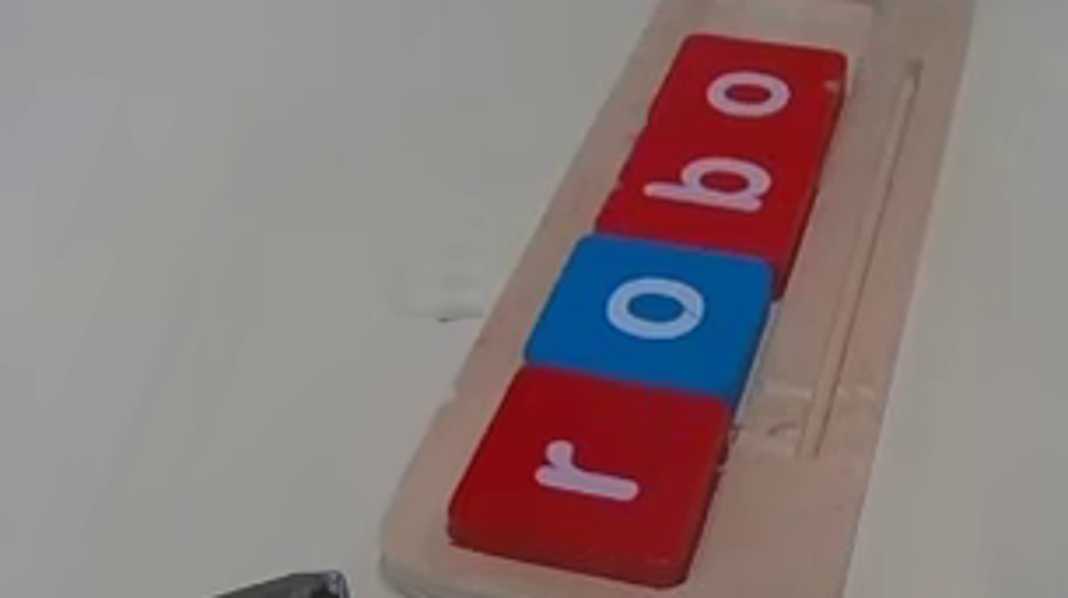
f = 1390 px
(1) What would you say the width of the blue block near x=649, y=312 is?
Solution: The blue block near x=649, y=312 is roughly 3.2 cm across.
